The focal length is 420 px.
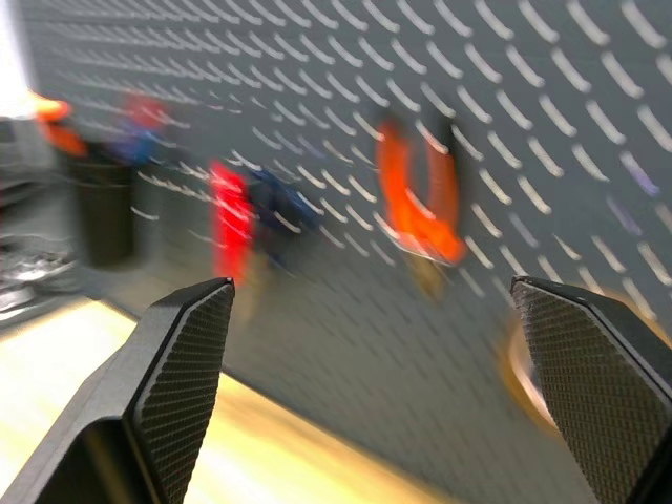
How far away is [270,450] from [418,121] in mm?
338

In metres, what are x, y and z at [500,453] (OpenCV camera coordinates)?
(0.127, 0.151, 0.309)

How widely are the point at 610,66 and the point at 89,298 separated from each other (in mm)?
684

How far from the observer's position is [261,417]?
44.2 cm

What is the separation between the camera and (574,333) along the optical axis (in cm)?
8.1

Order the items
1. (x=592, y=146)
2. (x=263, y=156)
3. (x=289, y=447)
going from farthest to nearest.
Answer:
(x=289, y=447) > (x=263, y=156) > (x=592, y=146)

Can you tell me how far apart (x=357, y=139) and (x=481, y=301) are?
0.13 metres

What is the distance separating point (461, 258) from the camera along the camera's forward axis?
264mm

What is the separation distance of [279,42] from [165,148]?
0.17 metres

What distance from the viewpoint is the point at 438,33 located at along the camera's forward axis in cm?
22.4

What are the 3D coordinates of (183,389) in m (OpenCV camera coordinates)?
(-0.026, 0.024, 0.073)

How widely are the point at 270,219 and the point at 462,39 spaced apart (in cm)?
17.8

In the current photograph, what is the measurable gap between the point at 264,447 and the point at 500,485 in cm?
21.8

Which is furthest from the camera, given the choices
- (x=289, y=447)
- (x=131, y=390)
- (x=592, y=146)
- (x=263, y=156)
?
(x=289, y=447)

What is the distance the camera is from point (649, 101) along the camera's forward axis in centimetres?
18.6

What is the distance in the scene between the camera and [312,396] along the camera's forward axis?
417mm

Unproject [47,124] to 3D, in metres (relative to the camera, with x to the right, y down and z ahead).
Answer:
(-0.215, -0.097, 0.309)

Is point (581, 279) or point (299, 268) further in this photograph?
point (299, 268)

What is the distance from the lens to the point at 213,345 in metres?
0.09

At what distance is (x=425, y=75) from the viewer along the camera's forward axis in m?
0.23

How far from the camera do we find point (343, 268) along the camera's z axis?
1.061 feet

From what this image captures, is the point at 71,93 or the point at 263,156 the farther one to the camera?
the point at 71,93
